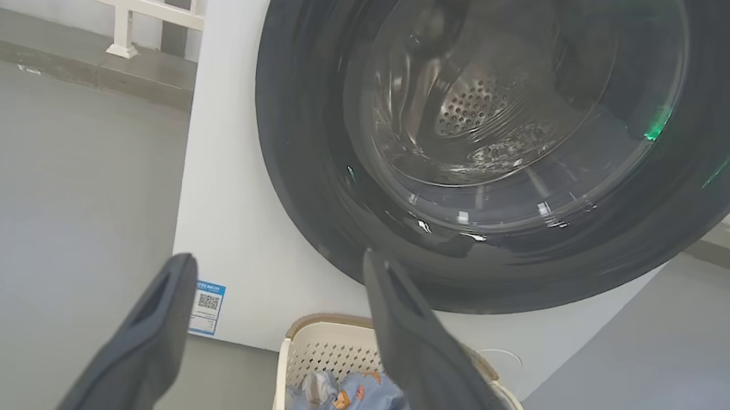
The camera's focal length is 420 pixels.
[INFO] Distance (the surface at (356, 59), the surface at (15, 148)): 807 mm
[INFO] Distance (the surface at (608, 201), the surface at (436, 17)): 264 mm
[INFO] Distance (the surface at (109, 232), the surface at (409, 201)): 533 mm
